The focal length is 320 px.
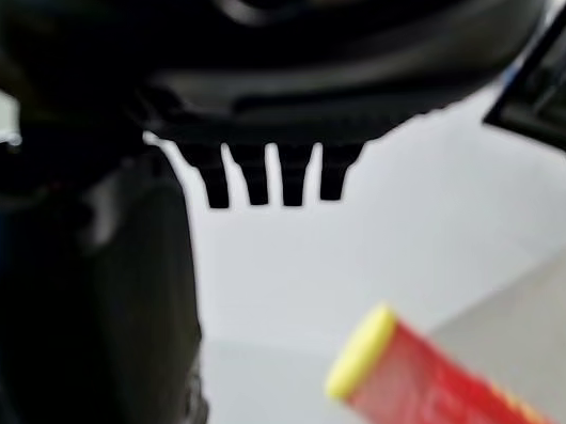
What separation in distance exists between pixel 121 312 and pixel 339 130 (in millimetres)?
59

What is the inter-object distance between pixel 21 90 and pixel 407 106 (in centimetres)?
6.7

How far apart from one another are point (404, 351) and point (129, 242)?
7.73 inches

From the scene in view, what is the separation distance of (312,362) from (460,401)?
1.868 feet

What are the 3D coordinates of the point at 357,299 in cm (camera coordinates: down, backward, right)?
(22.0, -80.2, 18.6)

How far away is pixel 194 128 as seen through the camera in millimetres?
65

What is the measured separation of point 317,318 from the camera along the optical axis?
2.531ft

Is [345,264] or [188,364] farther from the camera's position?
[345,264]

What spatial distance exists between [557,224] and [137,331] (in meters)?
1.236

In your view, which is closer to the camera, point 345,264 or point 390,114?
point 390,114

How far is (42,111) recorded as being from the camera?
5.7 centimetres

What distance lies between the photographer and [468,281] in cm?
83.8

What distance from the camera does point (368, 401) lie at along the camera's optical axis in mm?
201

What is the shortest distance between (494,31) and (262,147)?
0.073m

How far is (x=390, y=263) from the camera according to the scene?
868 mm

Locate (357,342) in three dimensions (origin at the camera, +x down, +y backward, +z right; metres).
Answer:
(0.092, -0.225, 0.052)

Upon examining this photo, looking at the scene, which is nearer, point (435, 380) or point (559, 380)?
point (435, 380)

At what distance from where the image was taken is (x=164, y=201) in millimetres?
73

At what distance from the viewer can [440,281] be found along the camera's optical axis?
83.7 cm

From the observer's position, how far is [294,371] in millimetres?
699

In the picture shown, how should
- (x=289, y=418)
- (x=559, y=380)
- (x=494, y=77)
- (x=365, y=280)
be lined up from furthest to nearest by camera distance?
(x=365, y=280), (x=289, y=418), (x=559, y=380), (x=494, y=77)

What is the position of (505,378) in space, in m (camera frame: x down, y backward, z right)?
(0.251, -0.479, 0.336)

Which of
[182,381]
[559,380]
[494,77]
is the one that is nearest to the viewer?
[494,77]
